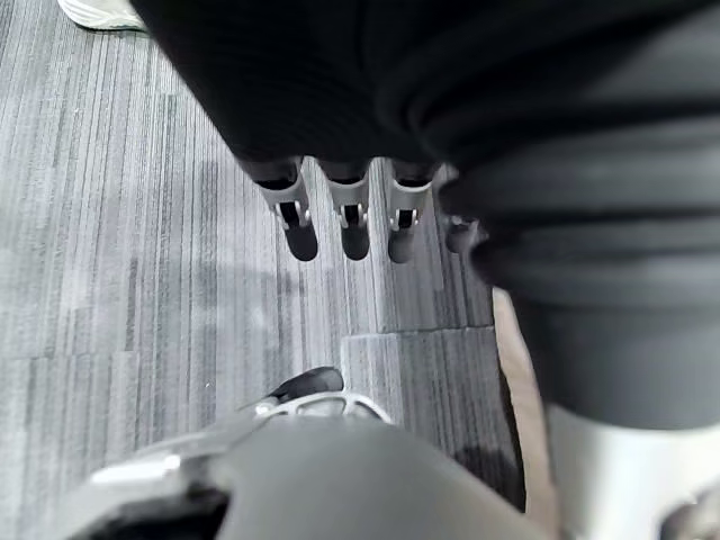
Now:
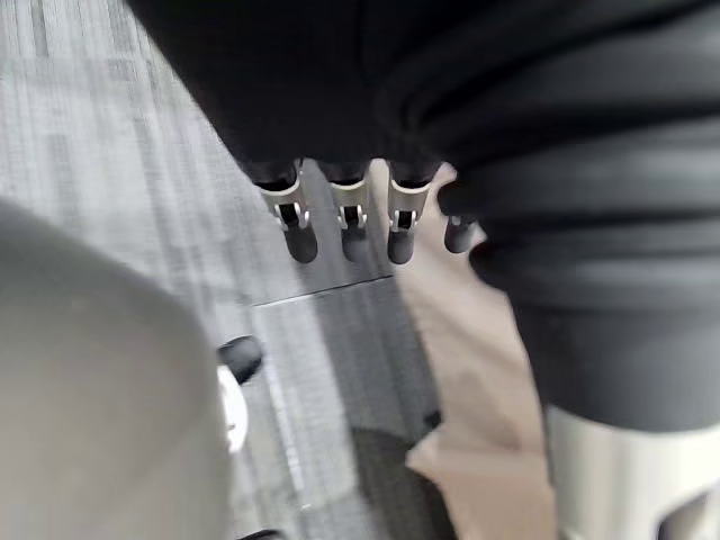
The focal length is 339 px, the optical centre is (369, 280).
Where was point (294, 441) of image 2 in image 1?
hidden
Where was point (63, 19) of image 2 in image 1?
hidden
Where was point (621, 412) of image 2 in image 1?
on the gripper
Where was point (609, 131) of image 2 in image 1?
on the gripper
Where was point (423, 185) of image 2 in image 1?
on the gripper
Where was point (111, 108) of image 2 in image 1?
hidden
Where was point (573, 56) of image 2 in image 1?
on the gripper
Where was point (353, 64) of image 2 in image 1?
on the gripper
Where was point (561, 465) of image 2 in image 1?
on the gripper
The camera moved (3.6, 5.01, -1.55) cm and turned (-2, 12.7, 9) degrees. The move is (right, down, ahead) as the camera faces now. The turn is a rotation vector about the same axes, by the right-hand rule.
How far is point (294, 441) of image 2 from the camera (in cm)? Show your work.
Same point in image 1: hidden, so can't triangulate
Depth by eye ≈ 60.0 cm
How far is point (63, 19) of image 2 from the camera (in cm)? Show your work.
Same point in image 1: hidden, so can't triangulate
Depth by eye ≈ 59.2 cm
